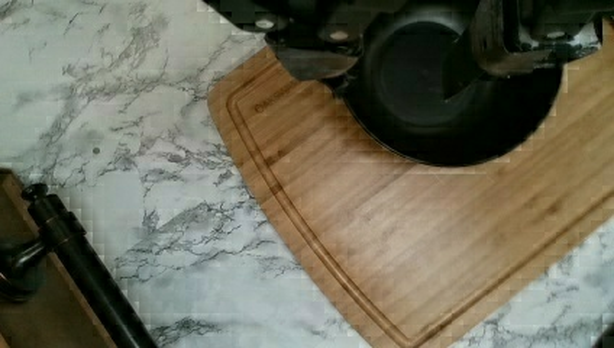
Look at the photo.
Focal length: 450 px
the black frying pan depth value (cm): 37.7
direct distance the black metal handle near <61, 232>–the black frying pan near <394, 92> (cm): 27.4
